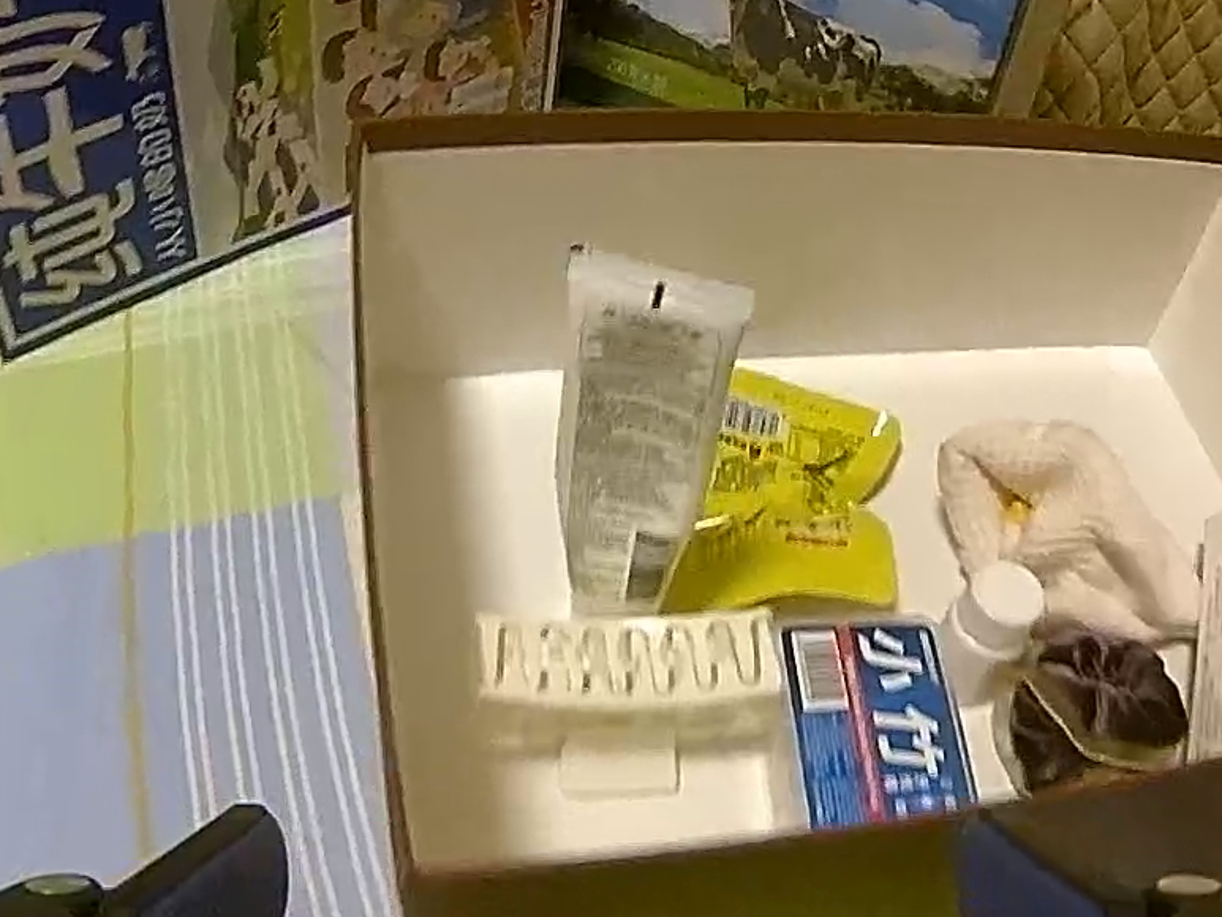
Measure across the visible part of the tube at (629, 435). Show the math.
Real size ≈ 4.1 cm
Opposite edges: (558, 431), (716, 440)
Apparent size = √((716 − 558)² + (440 − 431)²) = 158 px
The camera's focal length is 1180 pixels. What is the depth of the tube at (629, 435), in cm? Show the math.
Depth = focal length × real size / apparent size = 1180 × 4.1 / 158 = 30.6 cm
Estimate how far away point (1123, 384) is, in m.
0.484
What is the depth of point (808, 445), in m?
0.425
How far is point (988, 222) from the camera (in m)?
0.424
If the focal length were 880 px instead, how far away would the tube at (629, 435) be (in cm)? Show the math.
Depth = focal length × real size / apparent size = 880 × 4.1 / 158 = 22.8 cm
